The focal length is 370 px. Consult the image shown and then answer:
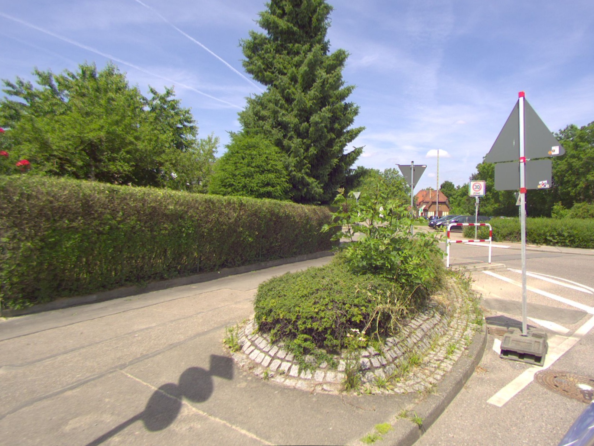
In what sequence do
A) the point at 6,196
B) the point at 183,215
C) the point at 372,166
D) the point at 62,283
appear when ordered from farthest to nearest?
the point at 372,166 > the point at 183,215 > the point at 62,283 > the point at 6,196

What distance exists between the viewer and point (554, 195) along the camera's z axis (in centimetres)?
5674

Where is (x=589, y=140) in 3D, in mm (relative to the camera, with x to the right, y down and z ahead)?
(39099, -10652, 48078)

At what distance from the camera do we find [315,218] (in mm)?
11304

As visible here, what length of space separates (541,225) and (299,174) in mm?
15622

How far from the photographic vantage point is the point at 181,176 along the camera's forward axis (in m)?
17.1

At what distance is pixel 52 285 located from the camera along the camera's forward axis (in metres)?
5.37

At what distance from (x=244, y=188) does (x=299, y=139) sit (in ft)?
8.64

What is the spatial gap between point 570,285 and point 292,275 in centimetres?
639

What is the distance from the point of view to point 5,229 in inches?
182

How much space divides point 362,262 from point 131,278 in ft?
12.9

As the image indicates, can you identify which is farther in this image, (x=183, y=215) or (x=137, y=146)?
(x=137, y=146)

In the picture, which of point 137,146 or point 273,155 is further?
point 137,146

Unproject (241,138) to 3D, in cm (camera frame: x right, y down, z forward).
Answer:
(-157, -233, 1057)

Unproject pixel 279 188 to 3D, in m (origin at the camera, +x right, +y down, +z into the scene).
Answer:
(-0.49, -0.93, 10.40)

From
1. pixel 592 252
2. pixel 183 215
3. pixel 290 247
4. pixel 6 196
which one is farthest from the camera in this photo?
pixel 592 252

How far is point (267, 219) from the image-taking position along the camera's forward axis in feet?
29.7

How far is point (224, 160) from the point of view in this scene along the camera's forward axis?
10.4 m

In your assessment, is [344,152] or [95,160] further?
[95,160]

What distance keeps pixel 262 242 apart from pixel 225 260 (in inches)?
45.1

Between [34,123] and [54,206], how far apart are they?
409 inches

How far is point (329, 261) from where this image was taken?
505 cm

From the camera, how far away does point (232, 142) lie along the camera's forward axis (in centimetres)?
1073
